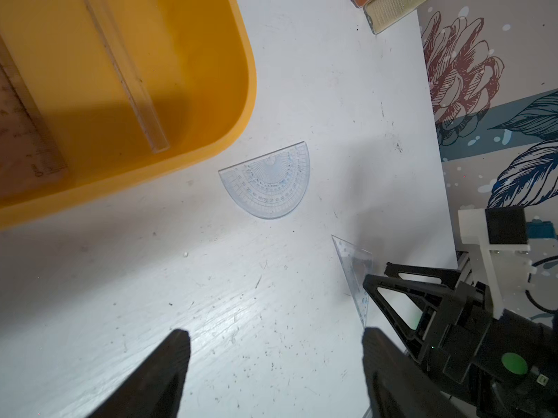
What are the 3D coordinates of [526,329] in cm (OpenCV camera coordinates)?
(20.7, 9.4, 19.9)

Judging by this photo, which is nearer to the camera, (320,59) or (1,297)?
(1,297)

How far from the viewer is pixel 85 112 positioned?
0.135 metres

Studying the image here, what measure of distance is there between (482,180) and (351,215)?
0.449 meters

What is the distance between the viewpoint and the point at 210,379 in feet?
0.571

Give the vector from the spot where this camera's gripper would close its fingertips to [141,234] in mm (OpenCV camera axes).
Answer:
(-88, -33, 54)

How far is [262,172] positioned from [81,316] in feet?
0.503

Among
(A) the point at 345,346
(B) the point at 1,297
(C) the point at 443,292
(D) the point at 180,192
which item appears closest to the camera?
(B) the point at 1,297

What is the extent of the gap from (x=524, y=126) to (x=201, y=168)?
0.628 metres

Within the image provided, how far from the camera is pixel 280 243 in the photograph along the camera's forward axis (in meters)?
0.222

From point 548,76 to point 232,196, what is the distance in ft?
2.024

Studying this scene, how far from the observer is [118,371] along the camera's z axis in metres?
0.140

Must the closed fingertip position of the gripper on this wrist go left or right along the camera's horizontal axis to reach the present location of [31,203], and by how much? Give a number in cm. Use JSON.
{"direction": "left", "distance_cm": 8.0}

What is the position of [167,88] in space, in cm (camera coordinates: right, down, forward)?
(-7.9, -8.0, 16.4)

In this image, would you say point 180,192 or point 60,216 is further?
point 180,192

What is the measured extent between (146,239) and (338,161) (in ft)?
0.713

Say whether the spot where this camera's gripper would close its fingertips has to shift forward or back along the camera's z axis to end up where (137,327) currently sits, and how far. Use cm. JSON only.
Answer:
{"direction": "forward", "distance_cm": 5.1}

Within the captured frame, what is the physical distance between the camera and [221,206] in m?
0.186

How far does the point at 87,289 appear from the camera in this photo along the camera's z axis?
133mm

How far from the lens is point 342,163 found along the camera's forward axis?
0.289 meters

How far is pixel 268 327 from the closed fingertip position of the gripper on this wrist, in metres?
0.122

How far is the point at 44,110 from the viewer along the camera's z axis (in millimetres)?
124

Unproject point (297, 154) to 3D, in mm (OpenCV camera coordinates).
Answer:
(19, -53, 241)

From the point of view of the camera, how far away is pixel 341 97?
0.973 ft

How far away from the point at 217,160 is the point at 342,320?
0.710 feet

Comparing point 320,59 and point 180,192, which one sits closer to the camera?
point 180,192

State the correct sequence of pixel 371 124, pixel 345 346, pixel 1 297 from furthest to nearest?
pixel 371 124
pixel 345 346
pixel 1 297
